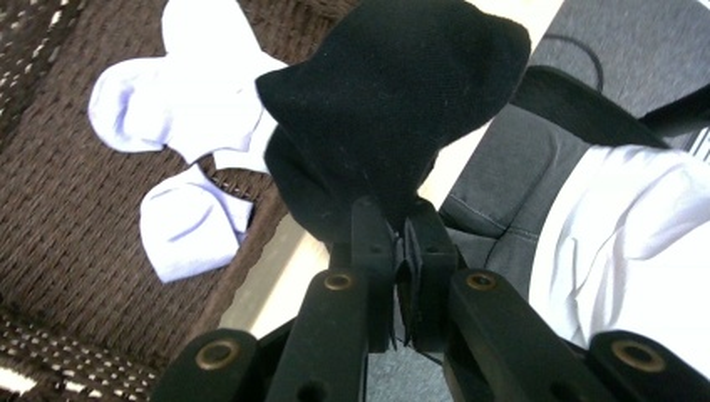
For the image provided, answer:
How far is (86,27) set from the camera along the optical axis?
1.058ft

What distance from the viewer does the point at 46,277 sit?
0.332 m

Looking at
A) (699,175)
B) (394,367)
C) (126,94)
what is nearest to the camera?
(126,94)

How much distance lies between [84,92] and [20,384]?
239mm

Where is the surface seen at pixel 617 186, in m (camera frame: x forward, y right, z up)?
(0.456, 0.331, 0.018)

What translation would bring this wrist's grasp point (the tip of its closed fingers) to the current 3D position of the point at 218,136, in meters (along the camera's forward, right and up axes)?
(0.213, -0.133, 0.066)

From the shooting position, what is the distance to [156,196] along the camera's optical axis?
13.04 inches

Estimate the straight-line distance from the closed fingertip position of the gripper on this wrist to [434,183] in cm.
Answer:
27.1

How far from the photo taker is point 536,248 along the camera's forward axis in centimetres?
45.8

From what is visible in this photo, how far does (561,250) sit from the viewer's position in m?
0.440

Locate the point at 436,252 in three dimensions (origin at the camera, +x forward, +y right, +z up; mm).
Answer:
(81, 18, -11)

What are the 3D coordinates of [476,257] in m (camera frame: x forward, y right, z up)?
(0.493, 0.164, -0.076)

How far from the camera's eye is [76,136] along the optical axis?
0.328m

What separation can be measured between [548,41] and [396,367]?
3.523 ft

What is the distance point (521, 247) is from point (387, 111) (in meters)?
0.420

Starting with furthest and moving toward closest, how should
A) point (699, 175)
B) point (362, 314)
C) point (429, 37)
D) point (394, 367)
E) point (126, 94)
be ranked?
point (394, 367), point (699, 175), point (126, 94), point (429, 37), point (362, 314)

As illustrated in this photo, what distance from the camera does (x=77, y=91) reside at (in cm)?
32.5

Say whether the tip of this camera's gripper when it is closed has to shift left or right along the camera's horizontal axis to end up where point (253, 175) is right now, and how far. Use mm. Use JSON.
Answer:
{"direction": "left", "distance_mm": 107}

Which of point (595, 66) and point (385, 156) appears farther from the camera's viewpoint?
point (595, 66)

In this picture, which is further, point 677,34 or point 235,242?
point 677,34

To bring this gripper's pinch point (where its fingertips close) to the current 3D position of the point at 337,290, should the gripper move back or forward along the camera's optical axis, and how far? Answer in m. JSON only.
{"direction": "back", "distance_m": 0.044}

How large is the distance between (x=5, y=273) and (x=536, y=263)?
0.557 m

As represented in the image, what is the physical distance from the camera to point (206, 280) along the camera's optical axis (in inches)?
13.64

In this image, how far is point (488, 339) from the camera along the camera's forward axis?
0.189 ft

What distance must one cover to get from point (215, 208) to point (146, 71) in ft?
0.449

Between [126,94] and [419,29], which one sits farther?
[126,94]

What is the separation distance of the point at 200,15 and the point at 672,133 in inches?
29.24
